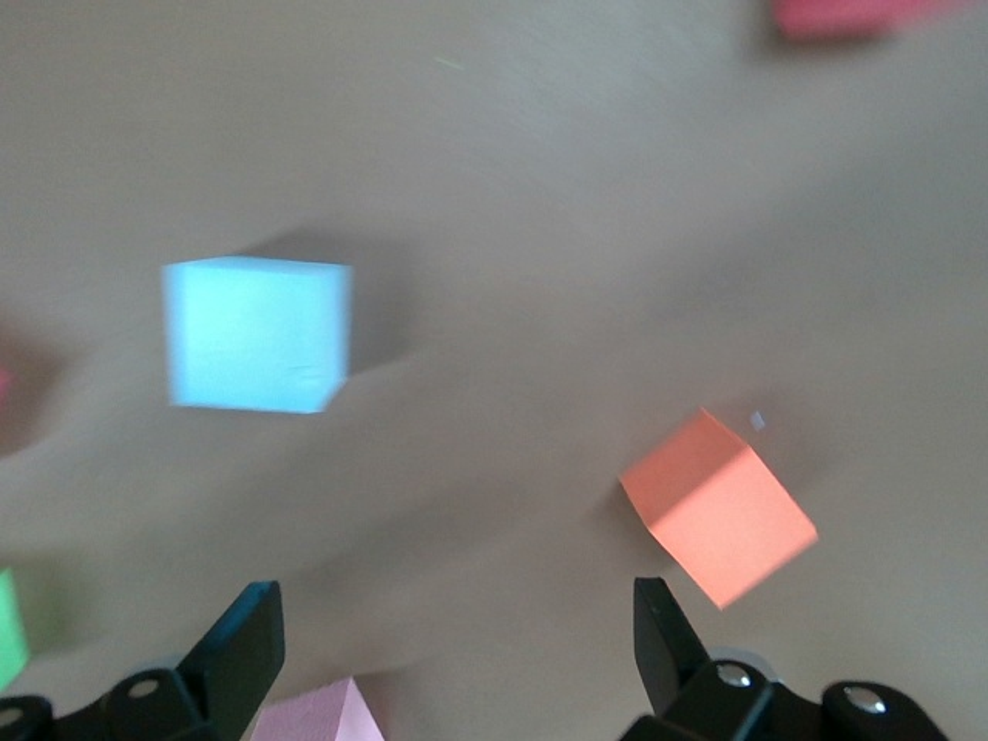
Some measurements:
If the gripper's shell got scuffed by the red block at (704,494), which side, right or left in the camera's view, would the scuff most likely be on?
right

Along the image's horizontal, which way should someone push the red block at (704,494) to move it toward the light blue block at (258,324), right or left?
left

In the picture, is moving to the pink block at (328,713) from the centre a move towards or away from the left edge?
towards

